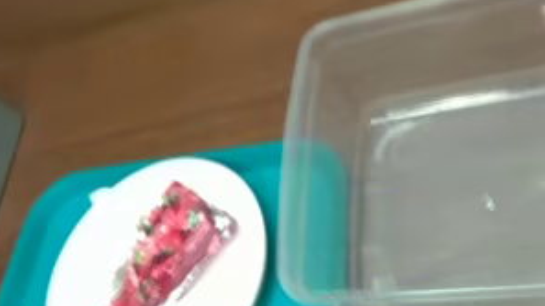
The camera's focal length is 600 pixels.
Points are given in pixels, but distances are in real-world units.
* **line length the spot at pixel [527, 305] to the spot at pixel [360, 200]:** 6.6 inches.
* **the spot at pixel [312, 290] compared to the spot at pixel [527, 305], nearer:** The spot at pixel [527, 305].
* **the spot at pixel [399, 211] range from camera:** 15.7 inches.
